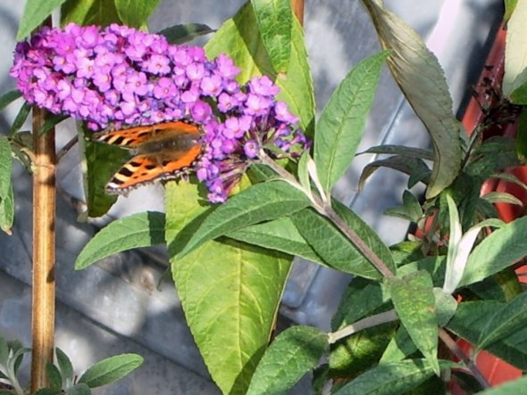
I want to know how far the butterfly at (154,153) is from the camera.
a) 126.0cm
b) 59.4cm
b
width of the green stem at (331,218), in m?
0.004m.
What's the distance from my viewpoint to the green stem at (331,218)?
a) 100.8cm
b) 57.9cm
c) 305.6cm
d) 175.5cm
b
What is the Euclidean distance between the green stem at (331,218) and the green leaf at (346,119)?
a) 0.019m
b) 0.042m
b
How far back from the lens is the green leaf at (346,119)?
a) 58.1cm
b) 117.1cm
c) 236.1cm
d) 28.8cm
a
